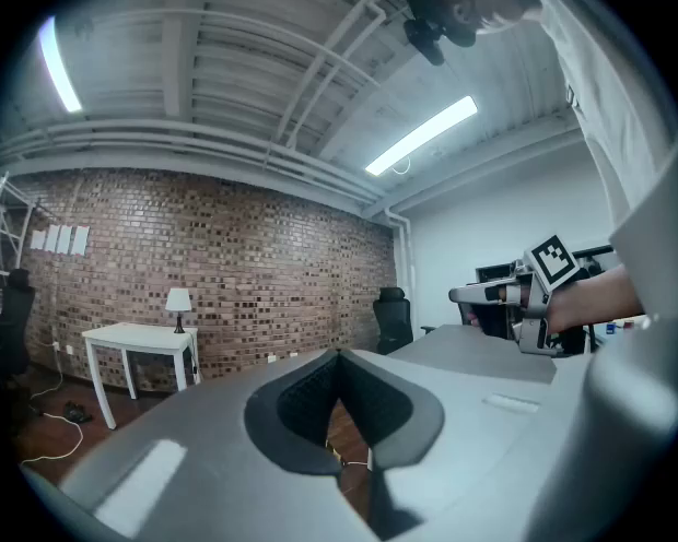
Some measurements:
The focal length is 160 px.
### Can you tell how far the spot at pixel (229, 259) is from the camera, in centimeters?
Somewhere near 147.8 centimeters.

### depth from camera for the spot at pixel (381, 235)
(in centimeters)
I'd say 290.8 centimeters.

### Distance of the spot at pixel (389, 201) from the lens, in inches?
Somewhere near 90.2 inches.

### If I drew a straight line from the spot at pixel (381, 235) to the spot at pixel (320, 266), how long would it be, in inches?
Around 55.4 inches, point to point.

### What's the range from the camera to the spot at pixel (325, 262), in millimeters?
Close to 2151 millimeters.

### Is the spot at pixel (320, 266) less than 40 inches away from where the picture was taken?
No

